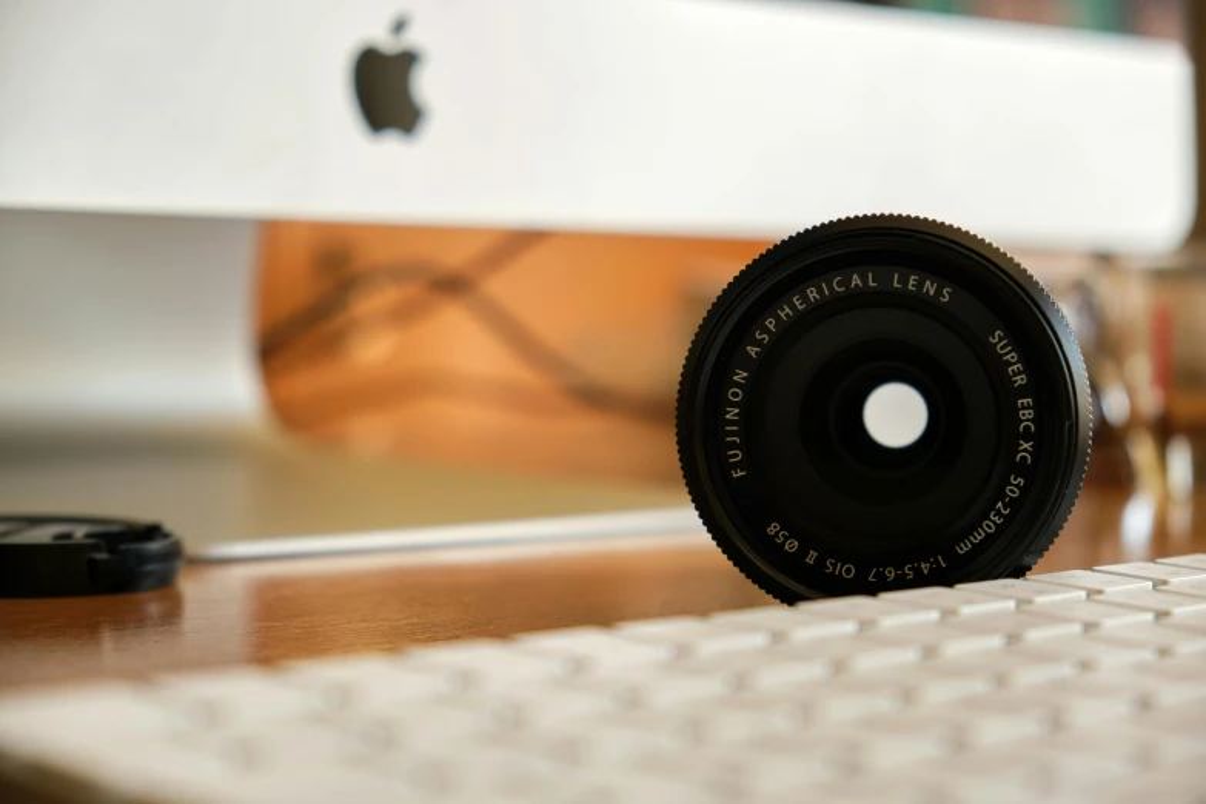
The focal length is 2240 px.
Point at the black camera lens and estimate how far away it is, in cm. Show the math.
Location: (884, 413)
Edge pixels: (678, 432), (1088, 391)
Size in the image = √((1088 − 678)² + (432 − 391)²) = 412 px
Real size ≈ 6.9 cm
Distance from the camera = focal length × real size ÷ size in the image = 2240 × 6.9 ÷ 412 = 37.5 cm
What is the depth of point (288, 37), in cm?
46.1
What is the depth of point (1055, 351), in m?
0.37
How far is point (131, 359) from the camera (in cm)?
55.1
